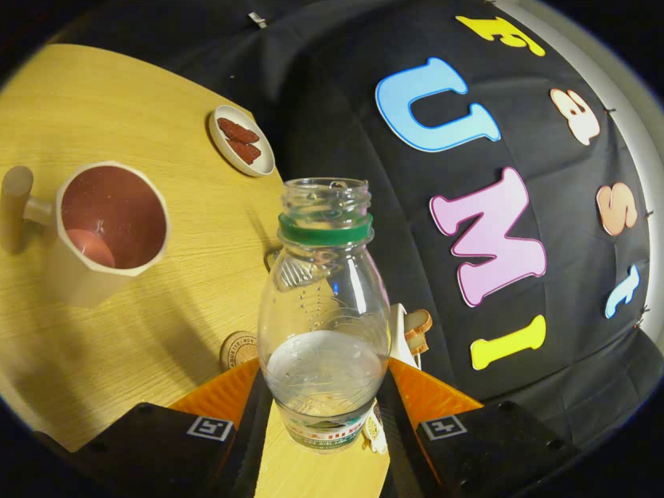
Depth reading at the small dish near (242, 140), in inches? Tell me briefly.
Roughly 20.6 inches from the viewpoint.
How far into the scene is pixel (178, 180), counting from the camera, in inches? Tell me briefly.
It's about 13.4 inches away.
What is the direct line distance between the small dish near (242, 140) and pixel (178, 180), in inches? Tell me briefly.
About 9.8 inches, straight-line.
